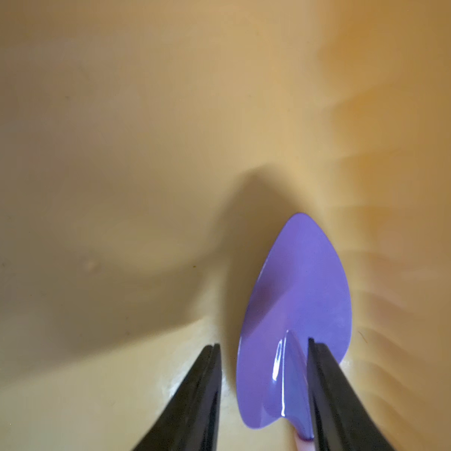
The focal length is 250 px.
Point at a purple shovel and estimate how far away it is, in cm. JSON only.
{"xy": [298, 307], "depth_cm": 11.9}
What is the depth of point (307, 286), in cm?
12.1
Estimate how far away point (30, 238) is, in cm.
8.2
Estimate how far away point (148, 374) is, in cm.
10.4
